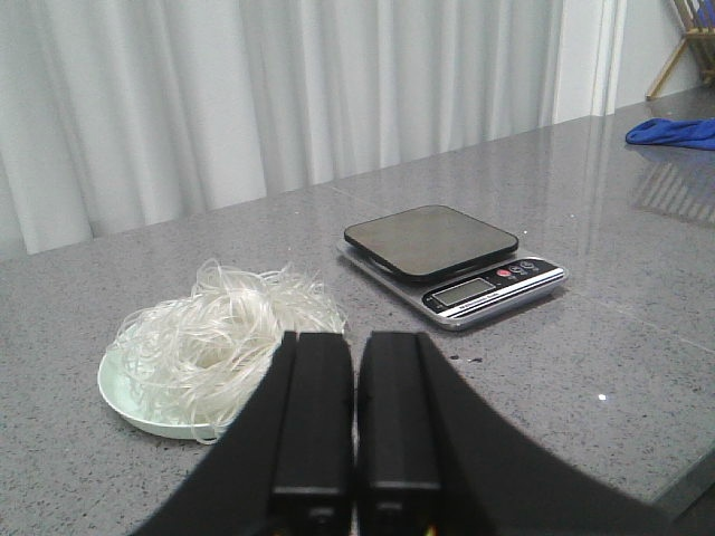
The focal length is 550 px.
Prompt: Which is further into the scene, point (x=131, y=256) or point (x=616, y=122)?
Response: point (x=616, y=122)

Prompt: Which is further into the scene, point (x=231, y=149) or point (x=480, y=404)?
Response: point (x=231, y=149)

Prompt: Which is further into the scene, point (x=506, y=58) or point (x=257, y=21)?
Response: point (x=506, y=58)

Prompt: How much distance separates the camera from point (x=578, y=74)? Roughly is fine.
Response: About 116 cm from the camera.

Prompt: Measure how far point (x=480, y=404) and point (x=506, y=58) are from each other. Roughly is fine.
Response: I'd say 105 cm.

